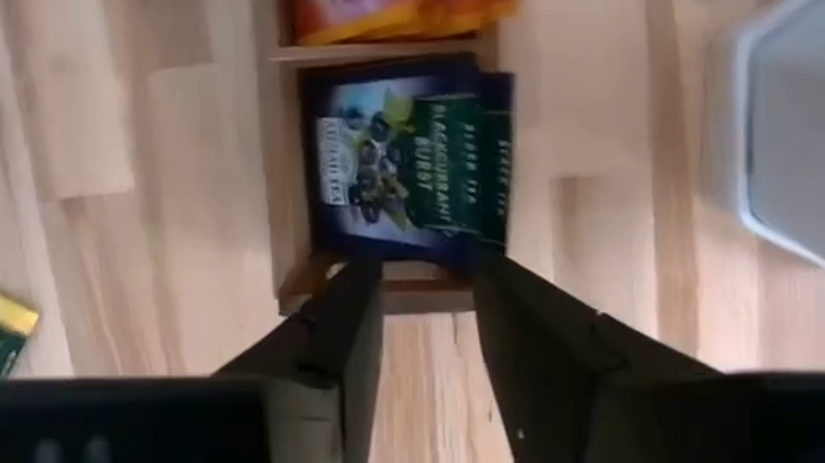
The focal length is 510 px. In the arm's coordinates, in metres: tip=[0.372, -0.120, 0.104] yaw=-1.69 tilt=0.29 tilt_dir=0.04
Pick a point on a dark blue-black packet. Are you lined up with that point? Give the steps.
Dark blue-black packet: pixel (410, 167)
Going straight down, the gripper lands at: (427, 224)
Error right in the image ~ -0.005 m
Error up in the image ~ 0.019 m
Image right, in the arm's axes = (cos(yaw), sin(yaw)) = (cos(-1.69), sin(-1.69)) = (-0.119, -0.993)
Image up, in the arm's axes = (-sin(yaw), cos(yaw)) = (0.993, -0.119)
Move = error right * image right + error up * image up = -0.005 * (-0.119, -0.993) + 0.019 * (0.993, -0.119) = (0.019, 0.003) m
Goal = tip + move = (0.372, -0.120) + (0.019, 0.003) = (0.391, -0.117) m
Length of the move = sqrt(0.019**2 + 0.003**2) = 0.019 m
Lined up (within 0.02 m)? 0.019 < 0.02, so yes
